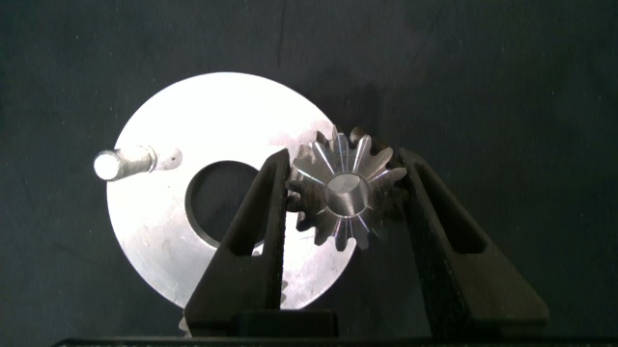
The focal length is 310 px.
- I need to know which of the disc at pixel (154, 231) and the bare pin at pixel (122, 165) is farther from the camera. Format: JSON
- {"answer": "disc"}
- How much distance lies between the bare pin at pixel (122, 165) and the disc at pixel (154, 231), point to point in centimeters? Format: JSON
- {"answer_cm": 4.7}
- Please verify whether the lens is less than 12 cm from the surface at (117, 298). Format: JSON
- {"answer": false}
- Quick one: depth of the surface at (256, 225) in centimeters? Format: JSON
- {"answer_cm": 8.9}
- distance from camera to the surface at (594, 168) in centimeters? Format: JSON
- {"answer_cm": 15.8}
